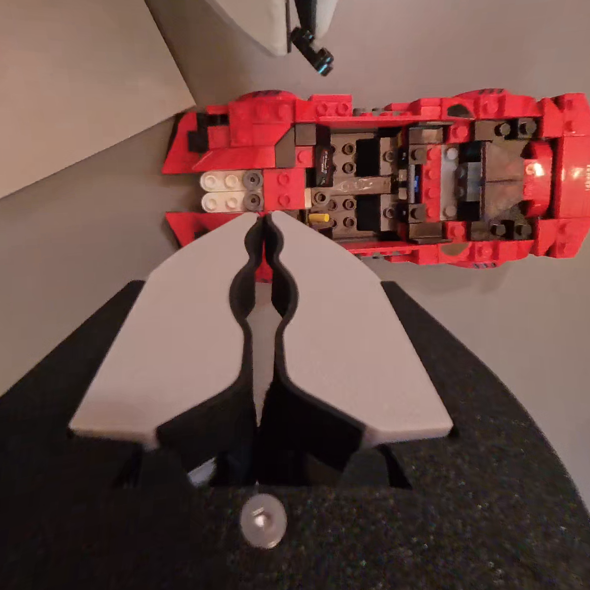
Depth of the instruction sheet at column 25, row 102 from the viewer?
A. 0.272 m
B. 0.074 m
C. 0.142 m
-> C
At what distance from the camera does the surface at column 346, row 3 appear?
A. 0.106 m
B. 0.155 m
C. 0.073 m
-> B
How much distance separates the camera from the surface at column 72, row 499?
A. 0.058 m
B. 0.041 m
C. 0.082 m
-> A
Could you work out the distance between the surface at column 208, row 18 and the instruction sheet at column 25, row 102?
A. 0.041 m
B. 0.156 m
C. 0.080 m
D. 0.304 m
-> C
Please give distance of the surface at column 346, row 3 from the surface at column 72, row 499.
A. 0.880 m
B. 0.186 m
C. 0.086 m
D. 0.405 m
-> B
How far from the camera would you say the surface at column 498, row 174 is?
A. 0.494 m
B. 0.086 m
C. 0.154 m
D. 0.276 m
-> C
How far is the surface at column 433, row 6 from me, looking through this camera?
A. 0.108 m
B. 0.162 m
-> B
